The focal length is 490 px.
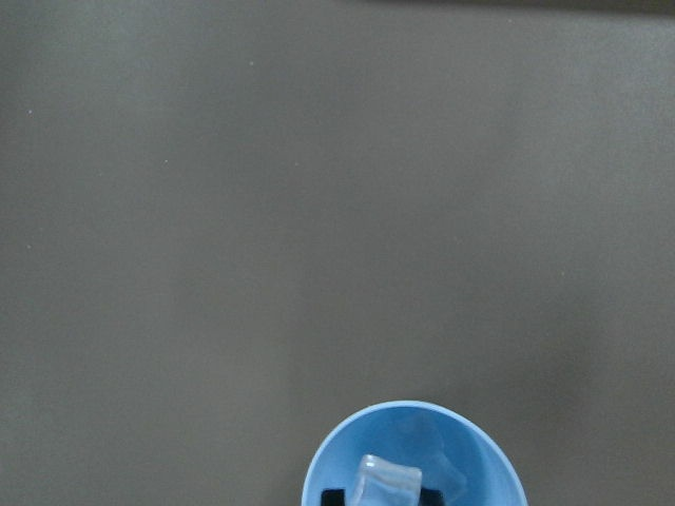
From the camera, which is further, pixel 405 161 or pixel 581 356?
pixel 405 161

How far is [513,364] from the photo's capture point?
24.4cm

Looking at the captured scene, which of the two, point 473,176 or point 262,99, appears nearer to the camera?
point 473,176

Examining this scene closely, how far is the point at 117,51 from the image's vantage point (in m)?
0.32

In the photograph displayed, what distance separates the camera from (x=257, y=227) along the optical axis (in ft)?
0.92

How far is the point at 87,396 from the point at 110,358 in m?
0.03

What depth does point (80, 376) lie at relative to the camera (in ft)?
0.93

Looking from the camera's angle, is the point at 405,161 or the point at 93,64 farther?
the point at 93,64

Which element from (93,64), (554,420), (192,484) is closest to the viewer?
(554,420)

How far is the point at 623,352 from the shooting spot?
236mm

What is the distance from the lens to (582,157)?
25.5cm

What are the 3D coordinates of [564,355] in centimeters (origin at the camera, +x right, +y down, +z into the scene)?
(11.1, 5.1, 24.0)

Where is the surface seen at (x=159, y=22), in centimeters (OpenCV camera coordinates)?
(-11.6, -14.9, 31.6)

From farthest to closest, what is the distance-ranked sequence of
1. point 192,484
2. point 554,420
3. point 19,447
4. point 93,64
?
point 93,64, point 19,447, point 192,484, point 554,420

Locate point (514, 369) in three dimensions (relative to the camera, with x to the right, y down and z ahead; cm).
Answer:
(8.7, 5.9, 24.3)

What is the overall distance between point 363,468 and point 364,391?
0.08m

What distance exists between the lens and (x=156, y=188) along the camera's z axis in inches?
11.66

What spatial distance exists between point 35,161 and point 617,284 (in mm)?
351

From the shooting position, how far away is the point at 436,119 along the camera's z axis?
0.27 meters

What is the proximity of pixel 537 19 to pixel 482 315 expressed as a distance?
168mm

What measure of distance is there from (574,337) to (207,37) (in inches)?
10.85

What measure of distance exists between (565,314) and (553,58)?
0.457ft

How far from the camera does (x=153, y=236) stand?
0.29 m
